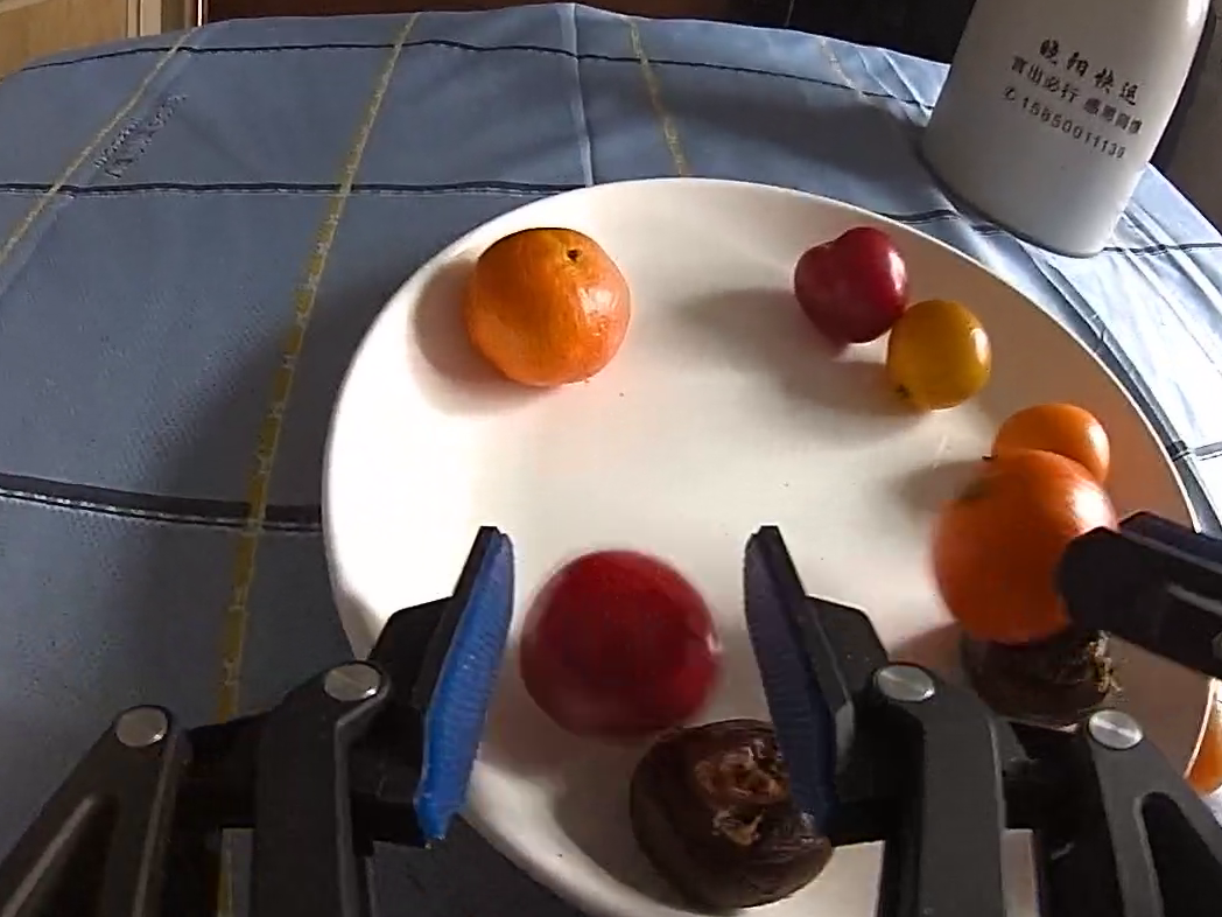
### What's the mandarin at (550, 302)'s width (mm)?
47 mm.

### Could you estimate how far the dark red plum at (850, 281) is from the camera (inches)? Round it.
9 in.

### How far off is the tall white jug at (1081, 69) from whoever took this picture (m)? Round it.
0.30 m.

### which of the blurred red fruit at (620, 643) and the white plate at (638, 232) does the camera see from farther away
The white plate.

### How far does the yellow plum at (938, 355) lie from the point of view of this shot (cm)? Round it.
21 cm.

